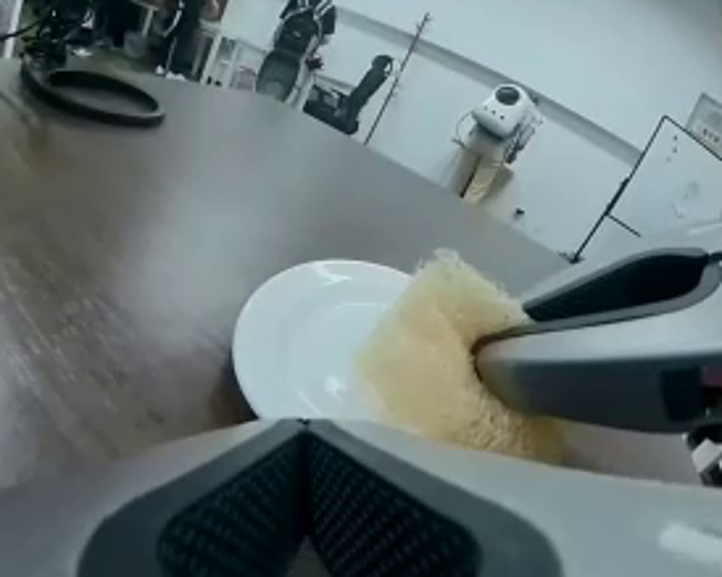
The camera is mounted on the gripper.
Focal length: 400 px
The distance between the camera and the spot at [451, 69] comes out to 3.4 m.
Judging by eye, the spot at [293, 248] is 0.3 m from the camera.
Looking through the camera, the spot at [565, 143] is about 3.3 m away.
